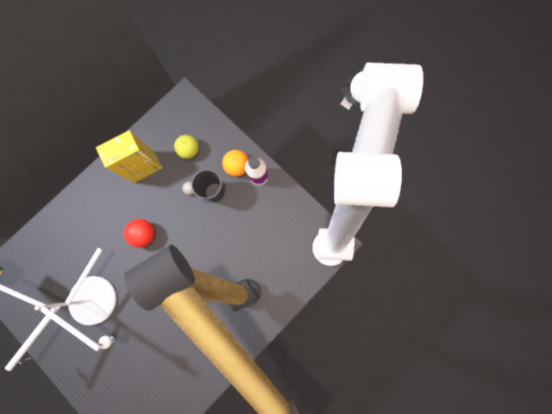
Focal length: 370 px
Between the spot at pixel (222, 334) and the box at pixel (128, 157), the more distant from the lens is the box at pixel (128, 157).
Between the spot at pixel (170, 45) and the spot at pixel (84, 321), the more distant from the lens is the spot at pixel (170, 45).
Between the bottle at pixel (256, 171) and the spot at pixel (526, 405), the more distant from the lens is the spot at pixel (526, 405).
